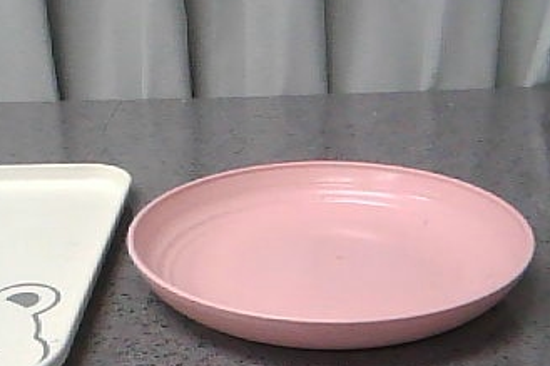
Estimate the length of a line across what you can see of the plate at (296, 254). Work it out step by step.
Physical size ≈ 18.7 cm
Edge pixels: (131, 254), (532, 254)
Size in pixels = 532 − 131 = 401 px
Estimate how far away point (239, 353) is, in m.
0.362
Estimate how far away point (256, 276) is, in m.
0.418
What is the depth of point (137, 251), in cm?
40.5
